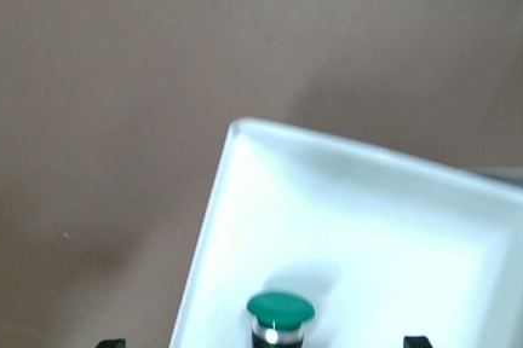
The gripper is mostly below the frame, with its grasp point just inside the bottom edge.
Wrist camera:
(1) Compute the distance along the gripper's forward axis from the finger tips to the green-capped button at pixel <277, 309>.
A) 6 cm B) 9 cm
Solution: B
